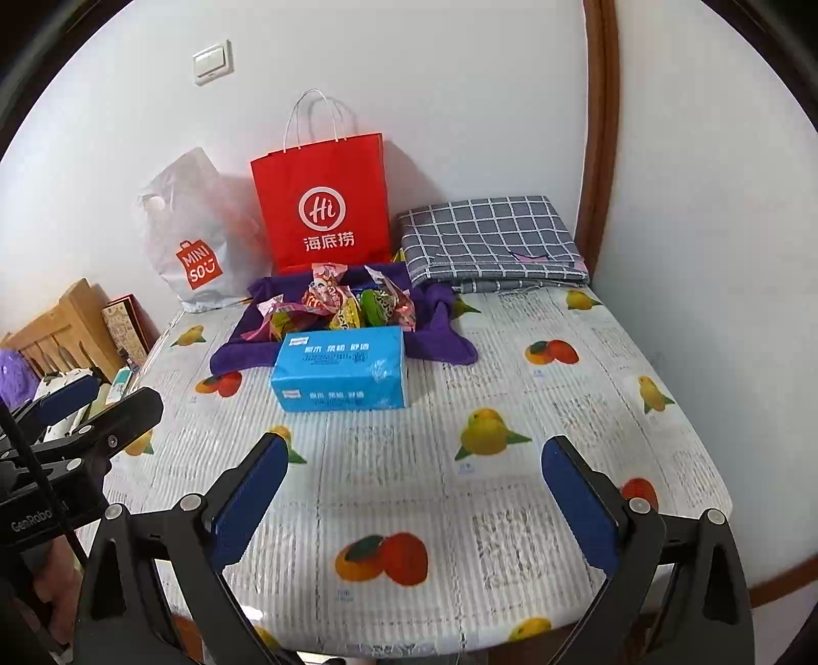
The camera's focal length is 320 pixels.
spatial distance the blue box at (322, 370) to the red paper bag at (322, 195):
32.7 centimetres.
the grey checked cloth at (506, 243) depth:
58.2 centimetres.
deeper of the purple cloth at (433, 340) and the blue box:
The purple cloth.
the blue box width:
9.8 centimetres.
